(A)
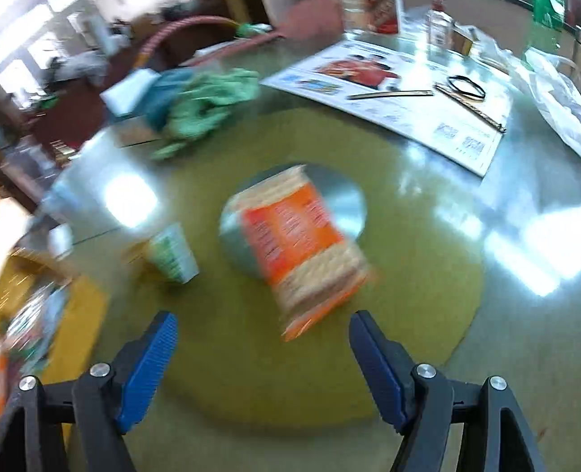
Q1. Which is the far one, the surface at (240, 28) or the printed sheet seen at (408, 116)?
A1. the surface at (240, 28)

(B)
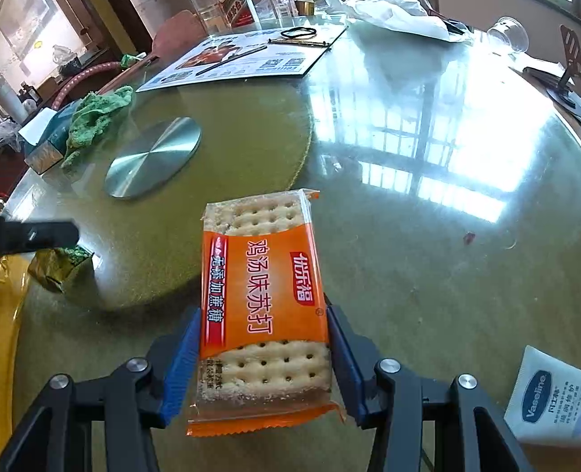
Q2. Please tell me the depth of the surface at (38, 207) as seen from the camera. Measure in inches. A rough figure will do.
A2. 11 inches

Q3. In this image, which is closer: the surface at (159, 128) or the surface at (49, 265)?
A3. the surface at (49, 265)

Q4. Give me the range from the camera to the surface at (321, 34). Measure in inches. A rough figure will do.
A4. 14 inches

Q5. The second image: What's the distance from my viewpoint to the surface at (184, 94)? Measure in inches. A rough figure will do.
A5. 13 inches

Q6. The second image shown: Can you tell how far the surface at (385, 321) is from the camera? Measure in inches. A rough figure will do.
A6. 6 inches

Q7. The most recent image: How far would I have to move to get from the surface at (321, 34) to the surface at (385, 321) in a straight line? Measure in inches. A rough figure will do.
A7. 16 inches

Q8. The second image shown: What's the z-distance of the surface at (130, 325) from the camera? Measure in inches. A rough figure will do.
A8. 7 inches

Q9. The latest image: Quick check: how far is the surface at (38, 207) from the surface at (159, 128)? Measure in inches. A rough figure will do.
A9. 9 inches

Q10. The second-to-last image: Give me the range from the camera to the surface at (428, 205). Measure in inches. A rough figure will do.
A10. 8 inches

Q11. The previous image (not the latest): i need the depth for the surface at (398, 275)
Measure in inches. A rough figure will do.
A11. 7 inches

